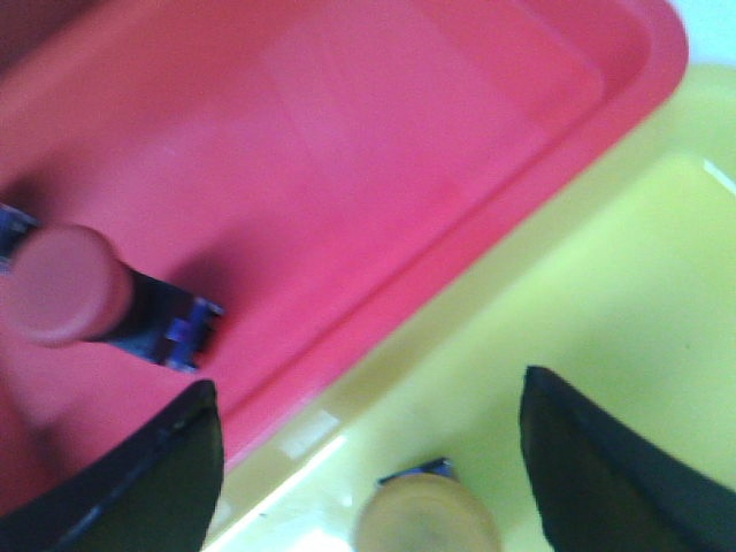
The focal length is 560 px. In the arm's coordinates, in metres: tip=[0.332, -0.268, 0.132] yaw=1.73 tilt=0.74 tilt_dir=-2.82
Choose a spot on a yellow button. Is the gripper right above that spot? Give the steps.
Yellow button: at (426, 519)
Where the gripper would land: (420, 448)
Offset right in the picture: about 0.006 m
Offset up in the picture: about -0.021 m
Picture right, in the arm's axes = (cos(yaw), sin(yaw)) = (cos(1.73), sin(1.73)) = (-0.159, 0.987)
Picture up, in the arm's axes = (-sin(yaw), cos(yaw)) = (-0.987, -0.159)
Move = offset right * picture right + offset up * picture up = 0.006 * (-0.159, 0.987) + (-0.021) * (-0.987, -0.159) = (0.020, 0.009) m
New position = tip + move = (0.332, -0.268) + (0.020, 0.009) = (0.352, -0.259) m
Distance to move = sqrt(0.020^2 + 0.009^2) = 0.022 m
Lined up (within 0.02 m)? 0.022 >= 0.02, so no
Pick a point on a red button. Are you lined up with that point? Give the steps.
Red button: at (63, 286)
Where the gripper would land: (420, 448)
Offset right in the picture: about -0.099 m
Offset up in the picture: about 0.044 m
Picture right, in the arm's axes = (cos(yaw), sin(yaw)) = (cos(1.73), sin(1.73)) = (-0.159, 0.987)
Picture up, in the arm's axes = (-sin(yaw), cos(yaw)) = (-0.987, -0.159)
Move = offset right * picture right + offset up * picture up = -0.099 * (-0.159, 0.987) + 0.044 * (-0.987, -0.159) = (-0.028, -0.105) m
New position = tip + move = (0.332, -0.268) + (-0.028, -0.105) = (0.304, -0.373) m
Distance to move = sqrt((-0.028)^2 + (-0.105)^2) = 0.109 m
Lined up (within 0.02 m)? 0.109 >= 0.02, so no
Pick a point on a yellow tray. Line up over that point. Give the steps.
Yellow tray: at (621, 289)
Where the gripper would land: (420, 448)
Offset right in the picture: about 0.081 m
Offset up in the picture: about 0.058 m
Picture right, in the arm's axes = (cos(yaw), sin(yaw)) = (cos(1.73), sin(1.73)) = (-0.159, 0.987)
Picture up, in the arm's axes = (-sin(yaw), cos(yaw)) = (-0.987, -0.159)
Move = offset right * picture right + offset up * picture up = 0.081 * (-0.159, 0.987) + 0.058 * (-0.987, -0.159) = (-0.070, 0.071) m
New position = tip + move = (0.332, -0.268) + (-0.070, 0.071) = (0.262, -0.197) m
Distance to move = sqrt((-0.070)^2 + 0.071^2) = 0.100 m
Lined up already (within 0.02 m)? 0.100 >= 0.02, so no
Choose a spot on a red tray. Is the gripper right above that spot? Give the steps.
Red tray: at (380, 138)
Where the gripper would land: (420, 448)
Offset right in the picture: about -0.011 m
Offset up in the picture: about 0.133 m
Picture right, in the arm's axes = (cos(yaw), sin(yaw)) = (cos(1.73), sin(1.73)) = (-0.159, 0.987)
Picture up, in the arm's axes = (-sin(yaw), cos(yaw)) = (-0.987, -0.159)
Move = offset right * picture right + offset up * picture up = -0.011 * (-0.159, 0.987) + 0.133 * (-0.987, -0.159) = (-0.130, -0.032) m
New position = tip + move = (0.332, -0.268) + (-0.130, -0.032) = (0.202, -0.300) m
Distance to move = sqrt((-0.130)^2 + (-0.032)^2) = 0.134 m
Lined up (within 0.02 m)? 0.134 >= 0.02, so no
